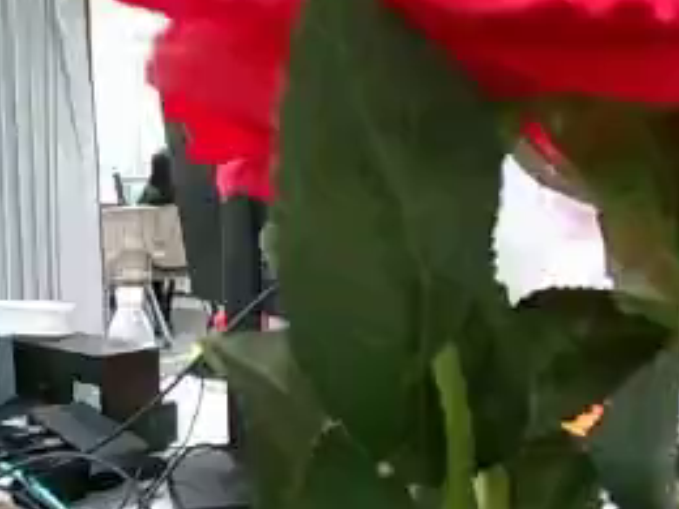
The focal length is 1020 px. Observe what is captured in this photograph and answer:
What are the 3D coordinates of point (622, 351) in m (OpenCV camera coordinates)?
(0.032, 0.011, 0.112)

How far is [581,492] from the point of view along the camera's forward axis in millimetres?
115

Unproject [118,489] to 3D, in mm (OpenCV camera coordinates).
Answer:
(-220, 239, 1049)

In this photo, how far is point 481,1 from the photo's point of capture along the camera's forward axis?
3.60 inches

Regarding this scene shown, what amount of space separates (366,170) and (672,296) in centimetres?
3.9

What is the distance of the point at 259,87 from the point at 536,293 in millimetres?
39

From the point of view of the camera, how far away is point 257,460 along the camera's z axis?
0.118 meters

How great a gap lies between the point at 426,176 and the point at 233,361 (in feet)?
0.117

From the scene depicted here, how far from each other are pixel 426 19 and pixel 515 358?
38 mm

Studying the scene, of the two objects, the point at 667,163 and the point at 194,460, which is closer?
the point at 667,163

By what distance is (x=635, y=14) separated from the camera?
9.1 centimetres

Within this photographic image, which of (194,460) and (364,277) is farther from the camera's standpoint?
(194,460)

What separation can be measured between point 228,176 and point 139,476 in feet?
3.280

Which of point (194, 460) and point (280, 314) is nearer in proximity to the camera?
point (280, 314)

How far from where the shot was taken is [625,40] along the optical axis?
9.3 centimetres

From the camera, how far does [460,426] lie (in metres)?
0.108

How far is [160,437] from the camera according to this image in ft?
3.977

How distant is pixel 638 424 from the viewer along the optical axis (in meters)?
0.110

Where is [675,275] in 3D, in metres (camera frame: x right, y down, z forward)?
(0.038, 0.002, 0.111)

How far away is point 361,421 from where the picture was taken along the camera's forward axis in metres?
0.107

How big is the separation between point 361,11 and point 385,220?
0.064 feet
